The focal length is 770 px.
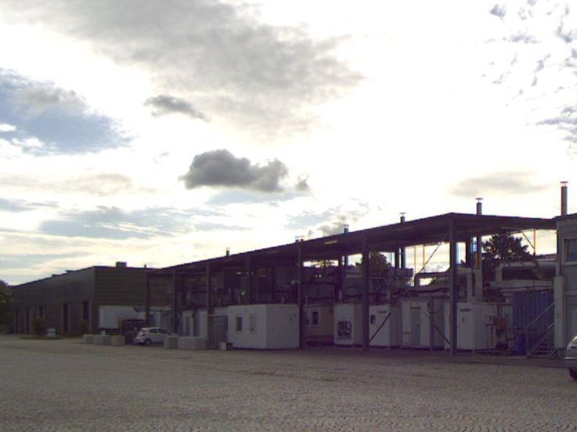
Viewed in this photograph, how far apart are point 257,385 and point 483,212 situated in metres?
26.4

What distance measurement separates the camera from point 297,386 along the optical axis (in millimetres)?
17942

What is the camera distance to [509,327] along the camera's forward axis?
4081 centimetres

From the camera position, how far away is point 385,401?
13.3 meters

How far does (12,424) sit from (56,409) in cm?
212

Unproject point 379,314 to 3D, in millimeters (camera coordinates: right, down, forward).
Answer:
(5586, 5737, 46819)

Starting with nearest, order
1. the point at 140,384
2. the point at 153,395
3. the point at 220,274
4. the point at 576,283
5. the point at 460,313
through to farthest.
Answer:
the point at 153,395, the point at 140,384, the point at 576,283, the point at 460,313, the point at 220,274

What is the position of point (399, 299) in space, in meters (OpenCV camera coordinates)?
(6.57, 4.71, 45.04)

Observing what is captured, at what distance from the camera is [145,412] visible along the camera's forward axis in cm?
1201

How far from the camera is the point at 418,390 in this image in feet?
52.9

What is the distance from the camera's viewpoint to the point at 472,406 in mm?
12082

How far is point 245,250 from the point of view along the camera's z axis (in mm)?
58862

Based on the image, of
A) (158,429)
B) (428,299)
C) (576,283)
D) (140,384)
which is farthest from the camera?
(428,299)

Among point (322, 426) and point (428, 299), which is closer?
point (322, 426)

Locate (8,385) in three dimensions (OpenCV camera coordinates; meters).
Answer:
(-6.40, 3.78, 18.39)

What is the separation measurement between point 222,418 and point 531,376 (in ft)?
42.7

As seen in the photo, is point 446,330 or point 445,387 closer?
point 445,387

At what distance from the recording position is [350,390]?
16066mm

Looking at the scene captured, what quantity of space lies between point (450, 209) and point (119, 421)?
30.0m

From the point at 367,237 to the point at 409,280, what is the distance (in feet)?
24.3

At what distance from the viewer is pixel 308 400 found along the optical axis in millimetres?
13836

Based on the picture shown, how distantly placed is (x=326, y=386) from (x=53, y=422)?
807 cm

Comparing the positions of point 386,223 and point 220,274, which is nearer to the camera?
point 386,223
